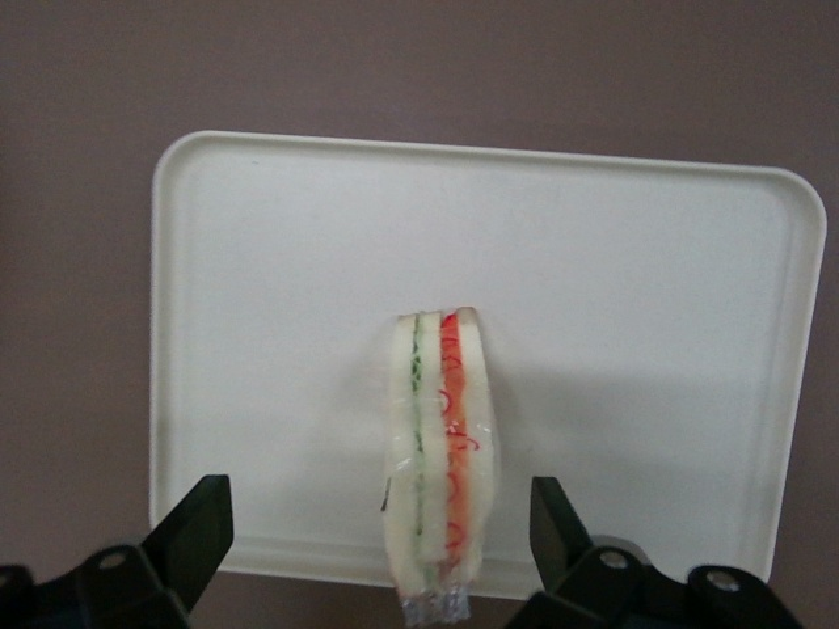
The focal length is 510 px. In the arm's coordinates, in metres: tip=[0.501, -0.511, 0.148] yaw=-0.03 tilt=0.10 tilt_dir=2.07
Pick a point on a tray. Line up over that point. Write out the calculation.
Tray: pixel (643, 291)
Going straight down, the gripper lands at: (401, 428)
Gap right in the image ≈ 0.135 m
Gap up in the image ≈ 0.057 m
Image right, in the arm's axes = (cos(yaw), sin(yaw)) = (cos(-0.03), sin(-0.03)) = (1.000, -0.030)
Image up, in the arm's axes = (-sin(yaw), cos(yaw)) = (0.030, 1.000)
Move = gap right × image right + gap up × image up = 0.135 × (1.000, -0.030) + 0.057 × (0.030, 1.000) = (0.137, 0.053) m
Goal = tip + move = (0.501, -0.511) + (0.137, 0.053) = (0.638, -0.458) m
Length of the move = √(0.137² + 0.053²) = 0.147 m
Lined up already (within 0.02 m)? 0.147 ≥ 0.02, so no
